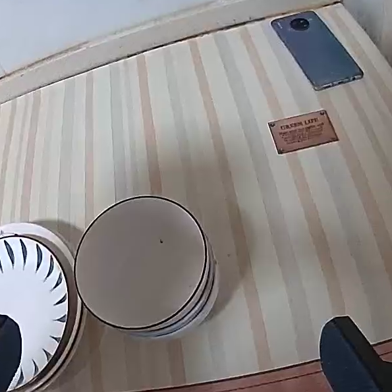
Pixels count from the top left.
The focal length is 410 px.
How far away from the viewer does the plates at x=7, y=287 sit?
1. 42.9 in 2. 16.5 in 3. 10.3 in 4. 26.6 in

2

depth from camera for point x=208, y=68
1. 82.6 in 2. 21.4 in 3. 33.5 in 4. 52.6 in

2

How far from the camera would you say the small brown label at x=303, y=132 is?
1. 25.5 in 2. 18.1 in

2

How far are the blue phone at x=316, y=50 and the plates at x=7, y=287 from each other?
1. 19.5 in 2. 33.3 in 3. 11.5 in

1

